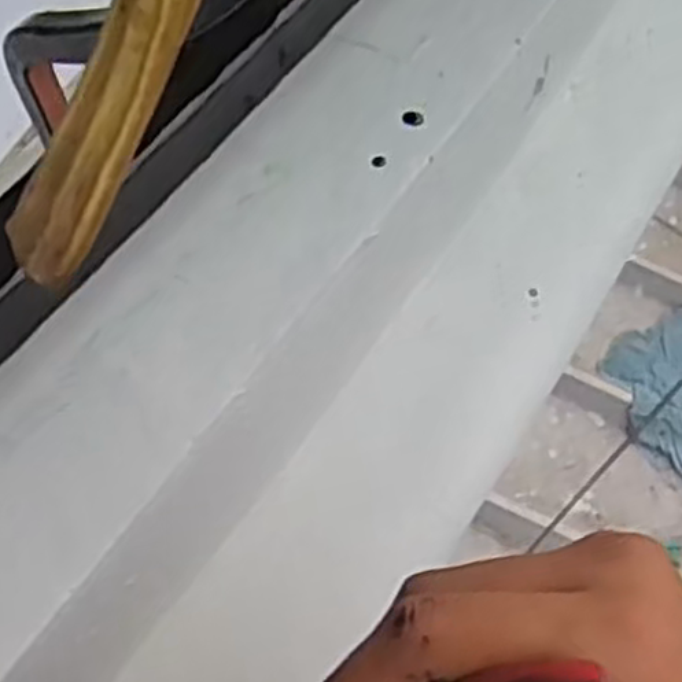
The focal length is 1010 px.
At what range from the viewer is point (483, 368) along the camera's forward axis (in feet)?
1.641

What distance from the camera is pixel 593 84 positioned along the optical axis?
59.3 centimetres

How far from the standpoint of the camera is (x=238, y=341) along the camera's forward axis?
1.221 ft

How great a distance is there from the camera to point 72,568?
0.330 meters

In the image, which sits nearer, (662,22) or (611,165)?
(611,165)

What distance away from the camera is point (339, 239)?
39.6 centimetres

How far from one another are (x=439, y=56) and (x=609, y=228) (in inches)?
6.72

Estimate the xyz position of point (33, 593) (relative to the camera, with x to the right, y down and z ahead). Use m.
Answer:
(-0.100, 0.082, 0.327)

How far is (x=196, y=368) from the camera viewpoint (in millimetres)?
366

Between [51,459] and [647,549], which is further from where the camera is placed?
[51,459]

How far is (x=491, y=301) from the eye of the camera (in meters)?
0.511

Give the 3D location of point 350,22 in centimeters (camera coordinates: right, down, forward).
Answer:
(0.4, -14.0, 45.1)

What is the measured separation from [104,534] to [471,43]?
265 millimetres

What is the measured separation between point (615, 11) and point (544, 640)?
496 mm

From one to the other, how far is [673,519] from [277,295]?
1298mm

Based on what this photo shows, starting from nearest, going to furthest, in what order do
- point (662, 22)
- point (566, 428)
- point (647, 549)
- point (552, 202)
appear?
point (647, 549) < point (552, 202) < point (662, 22) < point (566, 428)

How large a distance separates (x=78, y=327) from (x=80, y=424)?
0.040 metres

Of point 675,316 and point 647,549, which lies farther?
point 675,316

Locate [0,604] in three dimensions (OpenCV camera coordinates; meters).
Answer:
(-0.110, 0.085, 0.325)

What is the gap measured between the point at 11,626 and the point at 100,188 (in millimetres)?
221

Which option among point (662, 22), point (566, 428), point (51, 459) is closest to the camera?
point (51, 459)

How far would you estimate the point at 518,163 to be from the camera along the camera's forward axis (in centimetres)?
54.8

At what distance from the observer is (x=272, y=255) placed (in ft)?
1.286
